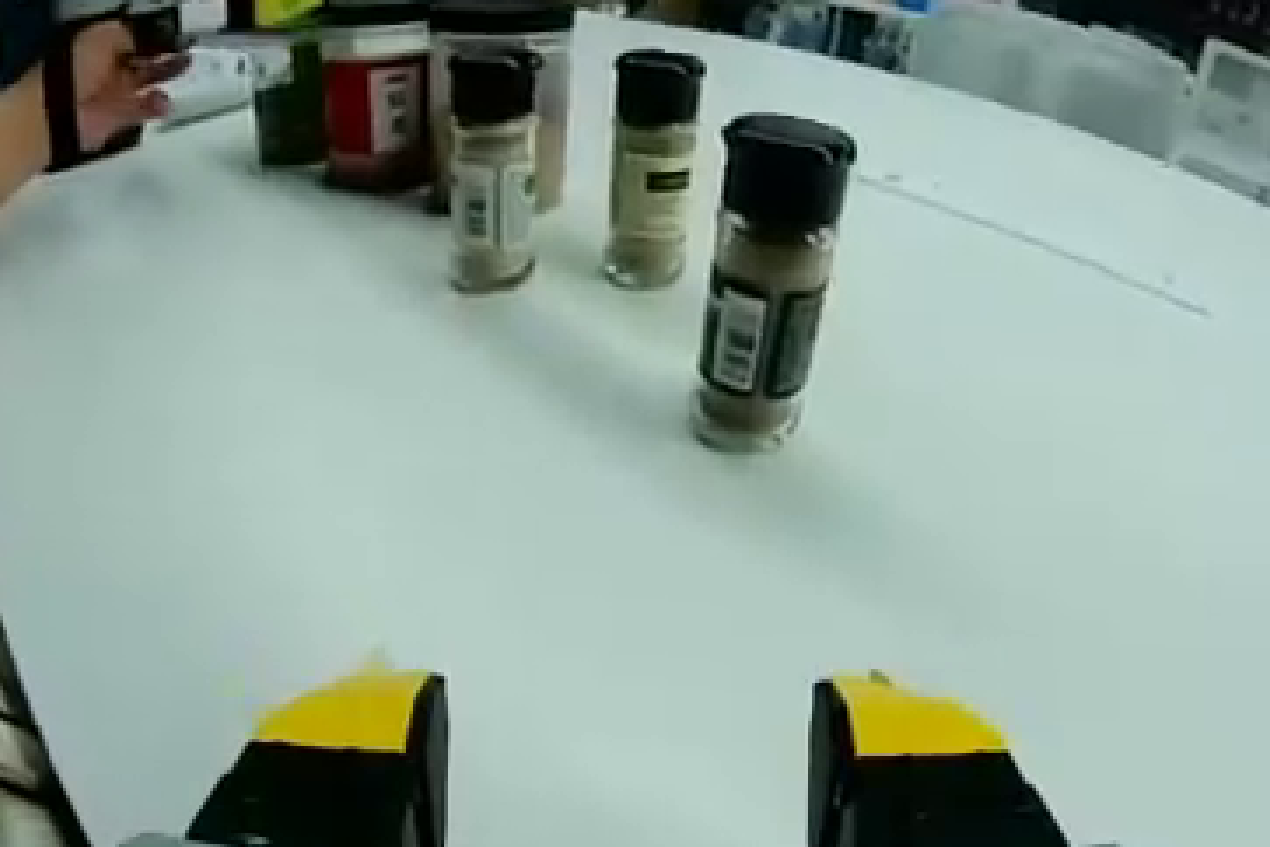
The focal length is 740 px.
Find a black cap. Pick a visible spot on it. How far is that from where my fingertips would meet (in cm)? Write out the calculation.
Where the fingertips would meet: pixel (686, 637), depth ≈ 12.8 cm
Black cap: pixel (788, 173), depth ≈ 20.1 cm
Ahead = object depth - fingertip depth = 20.1 - 12.8 = 7.3 cm
Right of the fingertips ≈ 3.5 cm
Down from the fingertips ≈ -10.1 cm
Distance = √(ahead² + right² + down²) = √(7.3² + 3.5² + (-10.1)²) = 12.9 cm
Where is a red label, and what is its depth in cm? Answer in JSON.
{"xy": [376, 96], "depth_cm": 41.0}
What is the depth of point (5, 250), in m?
0.357
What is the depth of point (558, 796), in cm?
14.2
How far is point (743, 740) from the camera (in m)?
0.157
